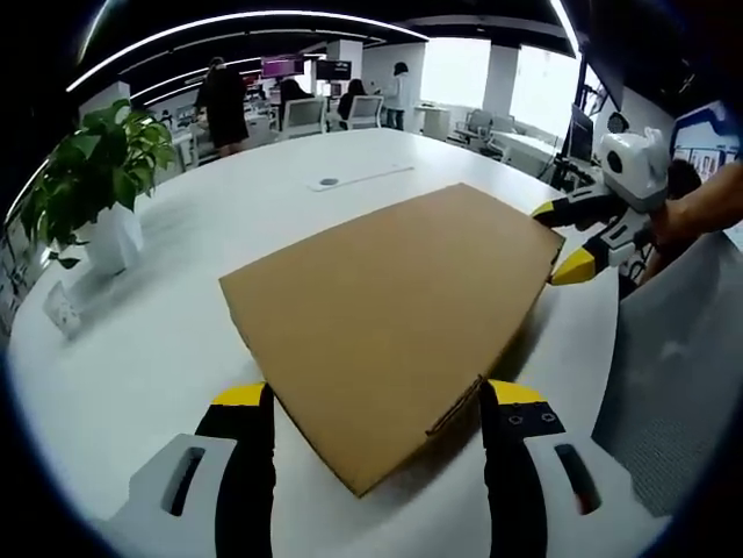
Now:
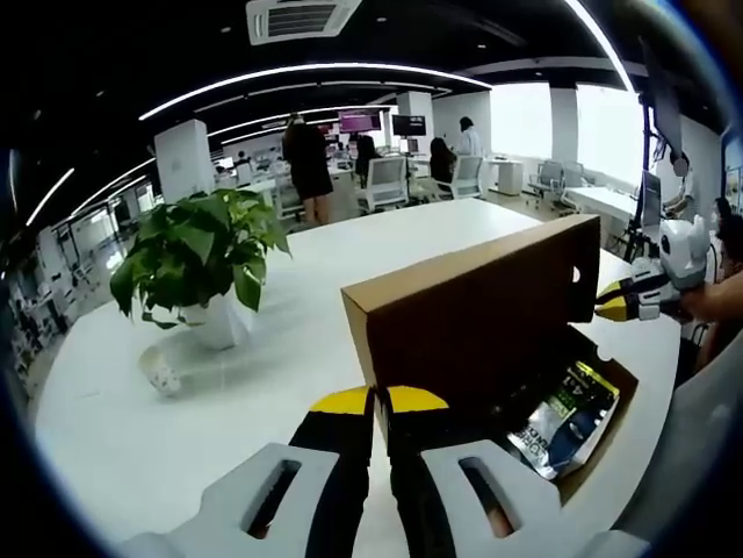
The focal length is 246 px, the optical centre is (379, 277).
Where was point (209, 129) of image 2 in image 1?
[133, 90]
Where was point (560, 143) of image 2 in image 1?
[493, 96]
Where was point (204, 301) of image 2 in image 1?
[93, 216]
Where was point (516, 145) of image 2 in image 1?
[446, 95]
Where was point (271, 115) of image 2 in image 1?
[195, 69]
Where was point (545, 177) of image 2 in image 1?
[472, 125]
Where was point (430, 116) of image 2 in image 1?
[358, 63]
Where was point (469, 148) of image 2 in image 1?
[396, 92]
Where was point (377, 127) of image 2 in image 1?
[300, 72]
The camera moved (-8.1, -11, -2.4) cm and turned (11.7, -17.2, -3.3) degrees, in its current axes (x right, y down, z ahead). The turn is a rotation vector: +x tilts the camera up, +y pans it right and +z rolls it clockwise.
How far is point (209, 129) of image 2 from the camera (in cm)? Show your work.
In image 1: (133, 90)
Lens distortion: too large to triangulate
Estimated depth ≈ 419.5 cm
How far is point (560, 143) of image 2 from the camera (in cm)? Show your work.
In image 1: (493, 96)
Lens distortion: too large to triangulate
Estimated depth ≈ 335.5 cm
